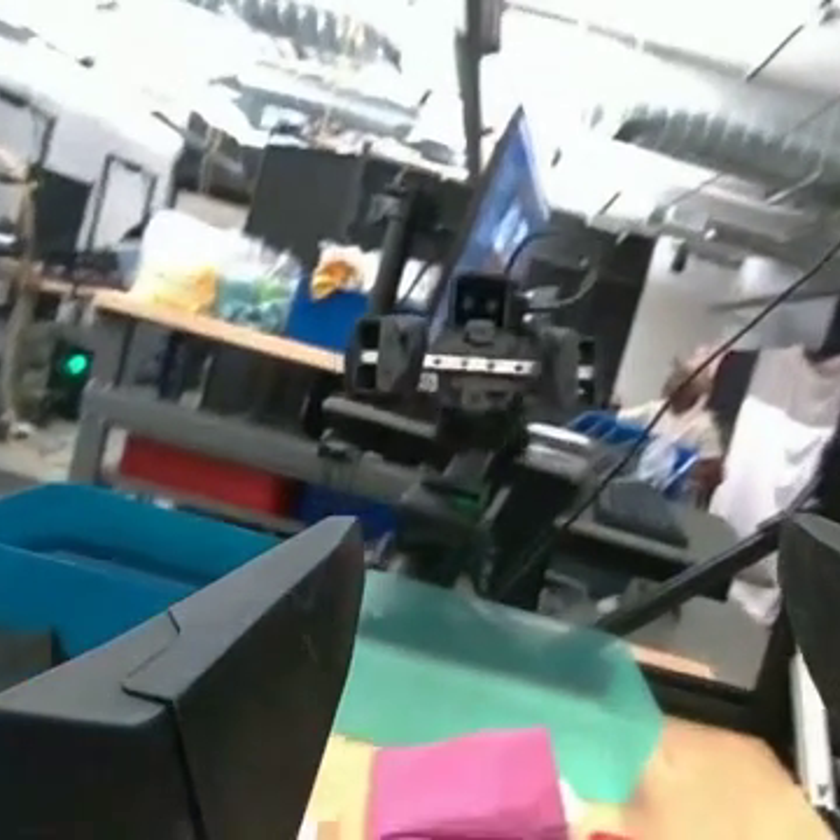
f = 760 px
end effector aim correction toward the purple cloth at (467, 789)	1.0 inches to the left, 11.7 inches down
